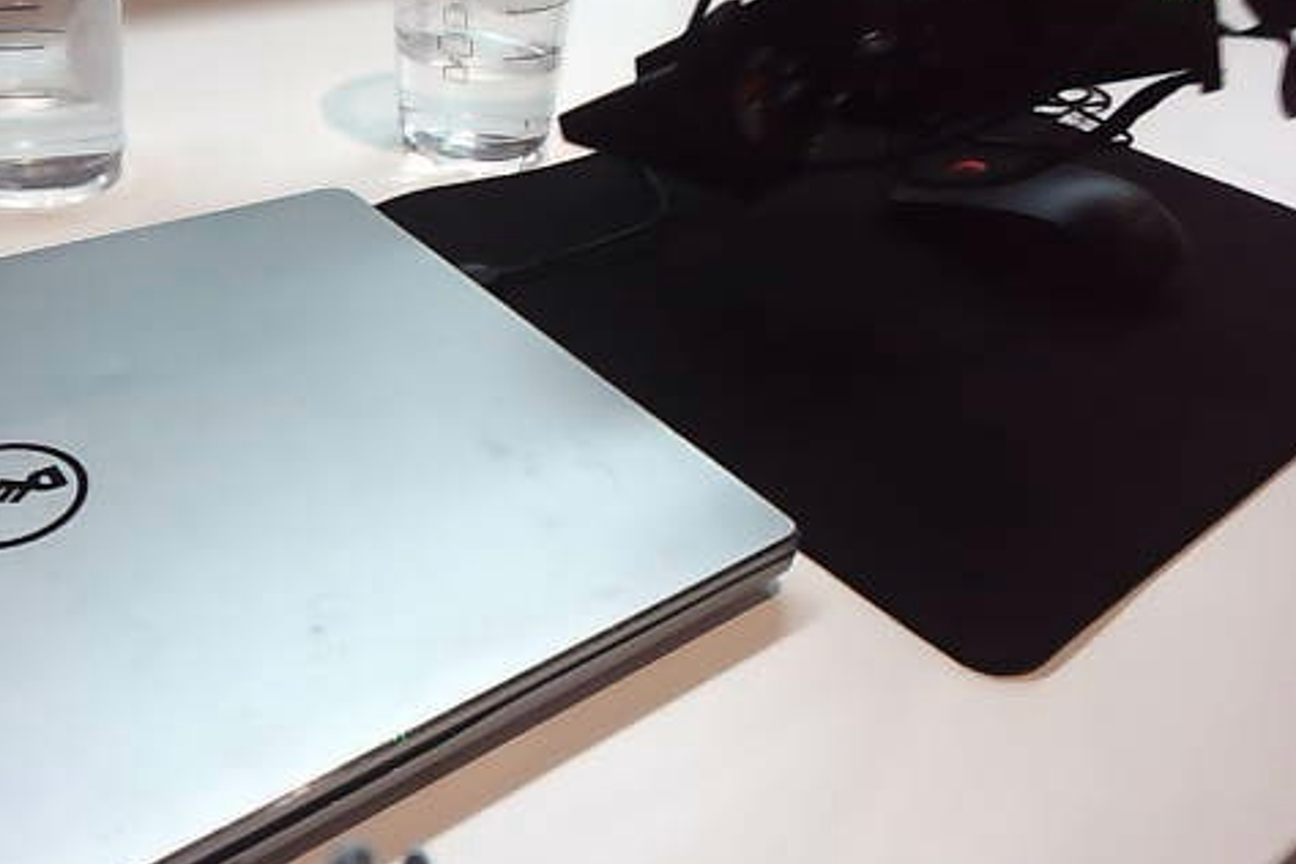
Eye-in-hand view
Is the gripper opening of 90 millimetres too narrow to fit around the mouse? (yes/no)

No.

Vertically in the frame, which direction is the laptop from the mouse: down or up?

Down.

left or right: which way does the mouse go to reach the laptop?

Left.

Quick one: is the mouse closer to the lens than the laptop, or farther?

Farther.

